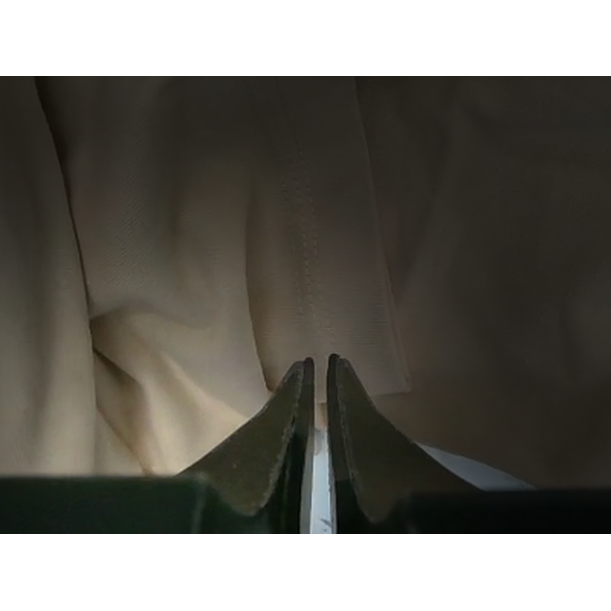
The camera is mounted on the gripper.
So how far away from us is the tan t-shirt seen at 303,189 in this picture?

14.6 centimeters

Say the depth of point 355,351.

15.7 centimeters

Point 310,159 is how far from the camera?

14.2 centimeters

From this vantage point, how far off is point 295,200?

14.7 centimeters

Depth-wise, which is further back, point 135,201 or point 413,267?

Point 413,267

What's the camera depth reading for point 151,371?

16.5 centimeters

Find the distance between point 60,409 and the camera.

14.9 centimeters

